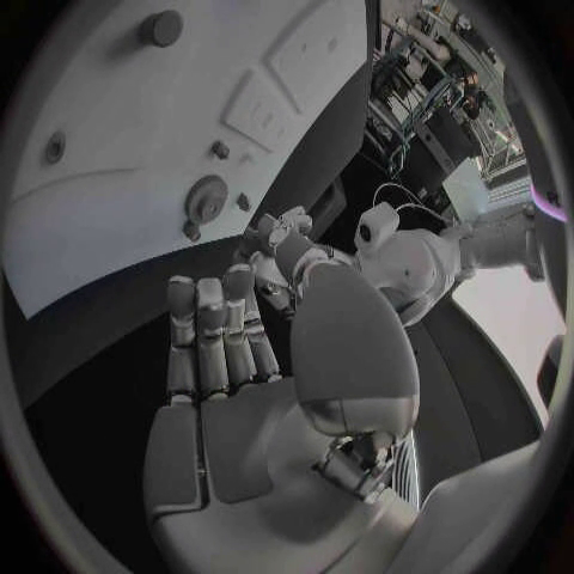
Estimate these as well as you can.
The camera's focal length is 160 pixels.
- Estimate the distance from the camera to the spot at (x=152, y=238). Roughly is fine. Tell me briefly.
- Maybe 156 mm.
- Check: the spot at (x=317, y=170) nearer than 900 mm to camera?
- Yes
- Figure out whether the spot at (x=231, y=223) or the spot at (x=172, y=128) is nearer the camera. Answer in a sentence.
- That would be the spot at (x=172, y=128).
- Measure the straight-line distance from the spot at (x=182, y=199) to the spot at (x=206, y=182). Roughly is fine. Tell me briefly.
- Approximately 33 mm.
- Depth to the spot at (x=295, y=166), please. Roughly is fine. Answer in a sentence.
- The spot at (x=295, y=166) sits about 328 mm away.
- How far away does the spot at (x=182, y=199) sit from the point where this was shot? Roughly is fine. Tell me briefly.
- Around 158 mm.
- From where this photo was taken, how far away is the spot at (x=206, y=182)? Roughly is fine. Answer in a sentence.
- Its depth is about 162 mm.
